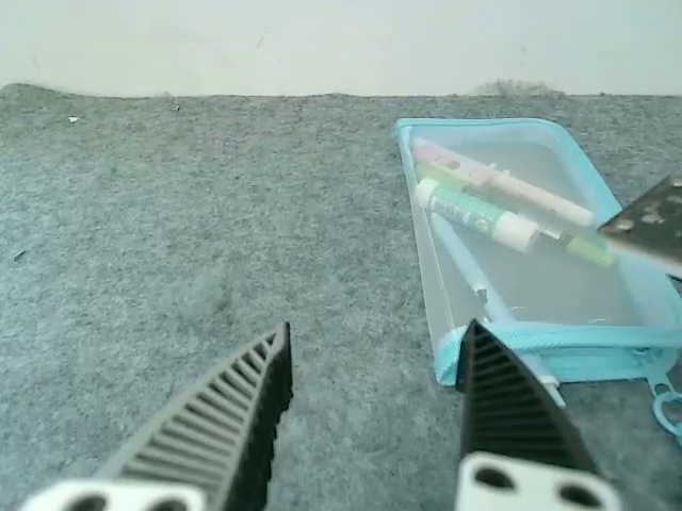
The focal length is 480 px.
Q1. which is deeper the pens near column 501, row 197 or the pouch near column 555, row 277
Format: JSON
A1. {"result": "pens"}

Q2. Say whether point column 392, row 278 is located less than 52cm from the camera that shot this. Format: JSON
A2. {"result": true}

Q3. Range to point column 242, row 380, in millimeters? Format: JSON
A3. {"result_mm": 103}

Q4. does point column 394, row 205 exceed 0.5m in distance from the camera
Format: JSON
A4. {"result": false}

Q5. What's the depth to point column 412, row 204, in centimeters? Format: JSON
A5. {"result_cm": 30.7}

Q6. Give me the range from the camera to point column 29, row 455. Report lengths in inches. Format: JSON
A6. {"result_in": 8.3}

